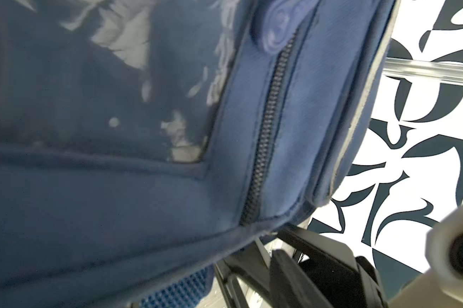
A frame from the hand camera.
The fingertips will meet the zip slider at pixel (x=290, y=6) after a gripper-frame move of 25 millimetres to the right, 87 millimetres up and 12 millimetres forward.
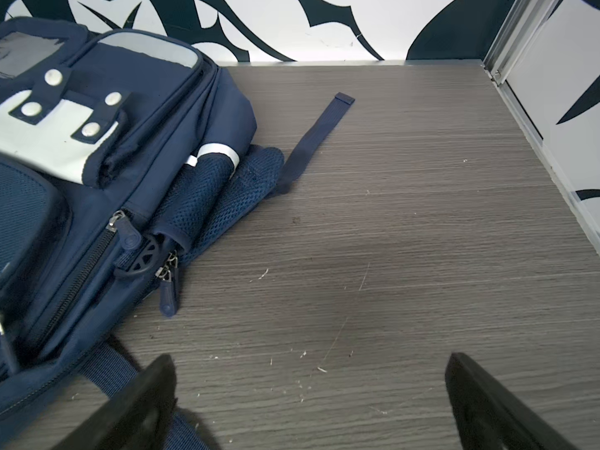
The fingertips will meet the backpack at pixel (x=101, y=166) after a gripper-frame move of 171 millimetres to the left, 19 millimetres up and 140 millimetres forward.
